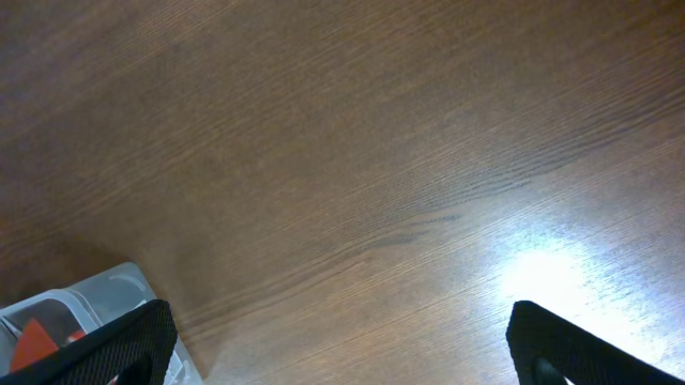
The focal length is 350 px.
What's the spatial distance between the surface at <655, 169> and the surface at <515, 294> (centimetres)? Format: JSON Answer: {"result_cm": 17.9}
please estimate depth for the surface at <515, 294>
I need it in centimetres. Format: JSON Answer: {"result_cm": 35.5}
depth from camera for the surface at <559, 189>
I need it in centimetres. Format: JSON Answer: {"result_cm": 33.7}
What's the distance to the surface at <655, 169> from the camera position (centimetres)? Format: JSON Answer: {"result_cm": 33.2}
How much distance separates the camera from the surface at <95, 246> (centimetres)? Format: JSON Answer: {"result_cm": 36.1}
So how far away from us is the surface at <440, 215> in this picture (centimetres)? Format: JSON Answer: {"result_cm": 34.5}
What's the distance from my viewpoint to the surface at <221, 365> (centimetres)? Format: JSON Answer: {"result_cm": 37.9}
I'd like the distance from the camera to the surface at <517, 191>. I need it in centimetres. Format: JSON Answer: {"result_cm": 33.9}
